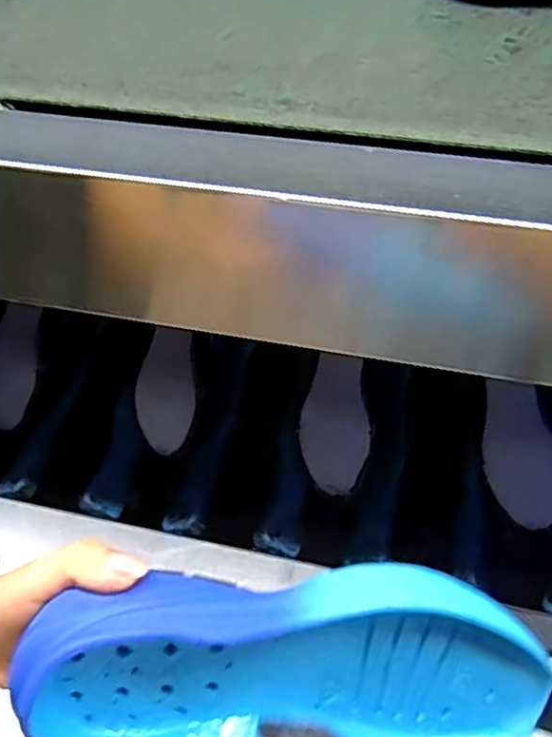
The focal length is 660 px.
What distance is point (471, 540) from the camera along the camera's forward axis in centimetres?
67.4

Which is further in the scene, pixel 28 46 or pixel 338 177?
pixel 28 46

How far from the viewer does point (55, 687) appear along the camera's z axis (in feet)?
0.911

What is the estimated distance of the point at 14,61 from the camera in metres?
0.357

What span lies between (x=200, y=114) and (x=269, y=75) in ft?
0.152

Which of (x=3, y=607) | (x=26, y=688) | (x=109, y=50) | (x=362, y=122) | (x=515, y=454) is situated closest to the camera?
(x=26, y=688)

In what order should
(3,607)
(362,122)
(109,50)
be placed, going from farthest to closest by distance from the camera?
(109,50)
(362,122)
(3,607)

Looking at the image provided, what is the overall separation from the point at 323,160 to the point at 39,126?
0.142m

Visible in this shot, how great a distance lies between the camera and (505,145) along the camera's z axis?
308 mm

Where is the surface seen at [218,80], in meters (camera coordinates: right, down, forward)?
(-0.031, -0.151, 0.347)

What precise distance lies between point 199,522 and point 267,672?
1.224 ft

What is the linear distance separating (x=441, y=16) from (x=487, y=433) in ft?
1.417

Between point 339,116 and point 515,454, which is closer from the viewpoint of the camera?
point 339,116

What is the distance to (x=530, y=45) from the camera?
364 millimetres

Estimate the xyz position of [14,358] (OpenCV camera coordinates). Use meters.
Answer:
(-0.300, -0.012, 0.740)

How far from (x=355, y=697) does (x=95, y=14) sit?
1.333 ft

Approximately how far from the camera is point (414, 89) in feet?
1.101

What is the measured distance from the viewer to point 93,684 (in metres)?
0.285

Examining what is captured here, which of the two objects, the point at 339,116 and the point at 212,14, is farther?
the point at 212,14

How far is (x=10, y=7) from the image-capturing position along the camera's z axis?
399 millimetres

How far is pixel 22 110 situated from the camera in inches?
13.37

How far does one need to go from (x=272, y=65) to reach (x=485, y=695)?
13.27 inches

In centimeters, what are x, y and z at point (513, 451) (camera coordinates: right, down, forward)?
(23.9, 8.4, 69.2)
